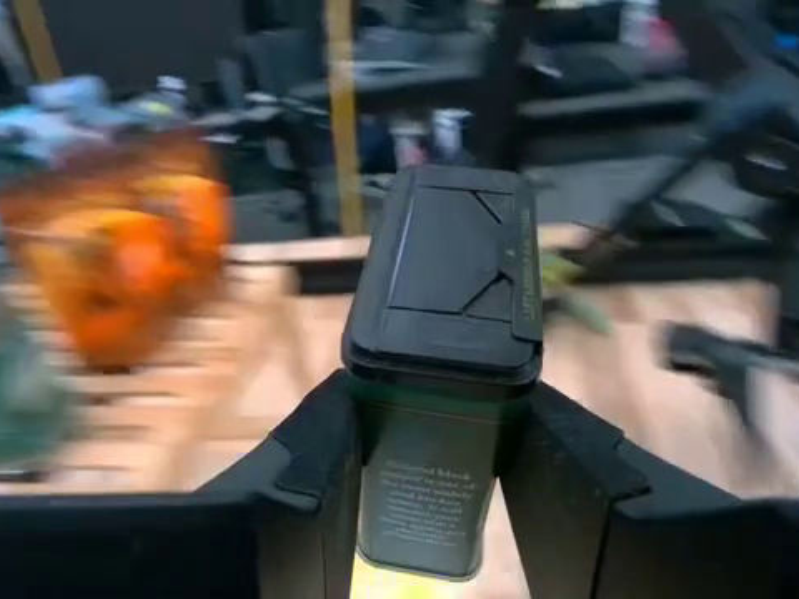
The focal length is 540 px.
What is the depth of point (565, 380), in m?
0.536
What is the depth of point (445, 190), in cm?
10.5
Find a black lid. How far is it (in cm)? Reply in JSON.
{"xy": [445, 318], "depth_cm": 8.5}
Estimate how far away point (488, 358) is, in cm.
8.0
